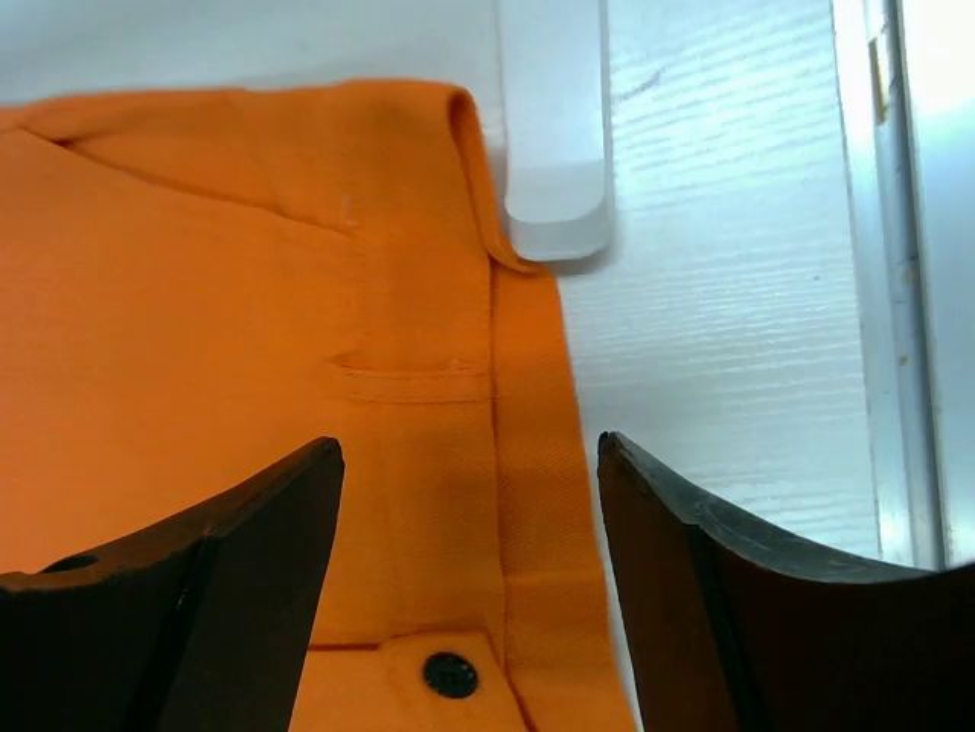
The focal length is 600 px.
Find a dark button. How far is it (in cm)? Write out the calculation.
Pixel: (447, 673)
Edge pixels: (422, 674), (477, 674)
Span in pixels = 477 - 422 = 55 px
Actual span ~ 2.1 cm
Depth = focal length * actual span / span in pixels = 600 * 2.1 / 55 = 22.9 cm
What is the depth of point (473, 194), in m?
0.19
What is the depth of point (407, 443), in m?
0.21
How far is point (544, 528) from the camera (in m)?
0.20
